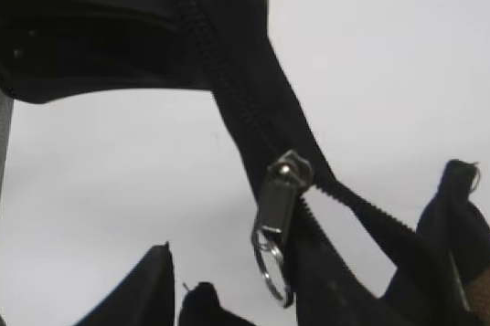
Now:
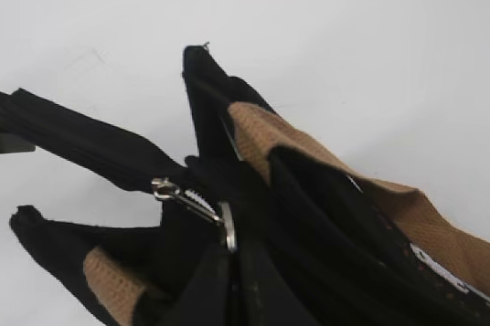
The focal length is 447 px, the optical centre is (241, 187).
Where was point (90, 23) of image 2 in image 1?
hidden
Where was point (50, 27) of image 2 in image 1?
hidden
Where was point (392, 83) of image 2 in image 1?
out of view
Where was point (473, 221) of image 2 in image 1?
out of view
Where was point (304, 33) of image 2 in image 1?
[466, 140]
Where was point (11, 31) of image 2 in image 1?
hidden
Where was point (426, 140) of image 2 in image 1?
out of view
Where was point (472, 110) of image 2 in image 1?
out of view
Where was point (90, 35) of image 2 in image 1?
hidden
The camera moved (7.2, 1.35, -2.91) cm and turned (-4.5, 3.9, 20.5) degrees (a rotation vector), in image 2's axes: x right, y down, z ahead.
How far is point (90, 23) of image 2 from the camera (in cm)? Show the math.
In image 1: hidden, so can't triangulate
Depth by eye ≈ 50.9 cm
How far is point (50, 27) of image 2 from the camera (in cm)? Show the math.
In image 1: hidden, so can't triangulate
Depth by eye ≈ 52.9 cm
